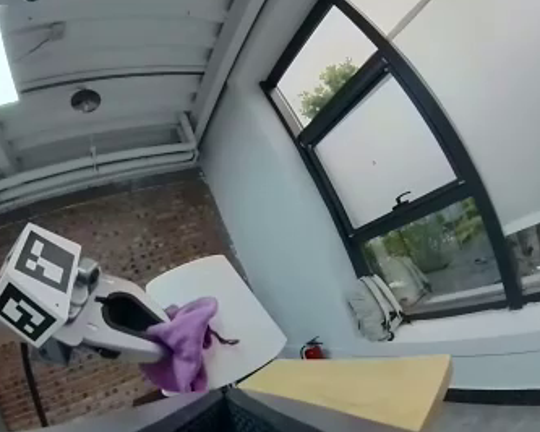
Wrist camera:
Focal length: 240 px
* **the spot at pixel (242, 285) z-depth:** 0.356 m
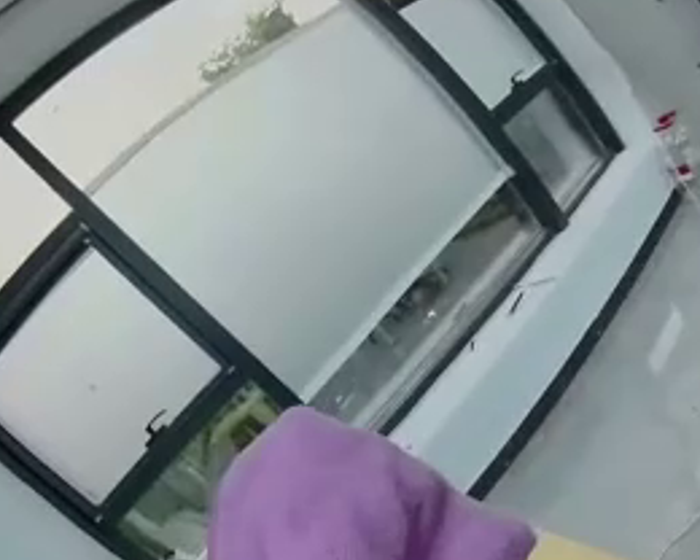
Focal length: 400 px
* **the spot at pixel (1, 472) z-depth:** 1.052 m
